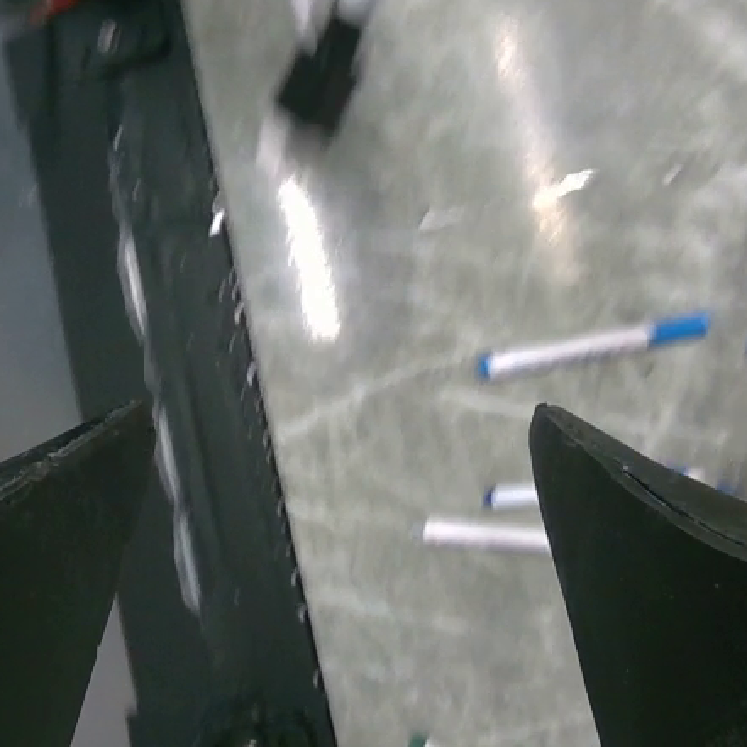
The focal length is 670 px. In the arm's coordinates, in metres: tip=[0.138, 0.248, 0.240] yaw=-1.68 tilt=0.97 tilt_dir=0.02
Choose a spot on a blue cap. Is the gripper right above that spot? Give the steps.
Blue cap: pixel (685, 327)
Where the gripper would land: (436, 403)
Error right in the picture ≈ 0.133 m
Error up in the picture ≈ 0.041 m
Picture right, in the arm's axes = (cos(yaw), sin(yaw)) = (cos(-1.68), sin(-1.68)) = (-0.109, -0.994)
Picture up, in the arm's axes = (-sin(yaw), cos(yaw)) = (0.994, -0.109)
Move = error right × picture right + error up × picture up = 0.133 × (-0.109, -0.994) + 0.041 × (0.994, -0.109) = (0.026, -0.137) m
Target = tip + move = (0.138, 0.248) + (0.026, -0.137) = (0.164, 0.111) m
Length of the move = √(0.026² + (-0.137)²) = 0.139 m
Lined up (within 0.02 m)? 0.139 ≥ 0.02, so no
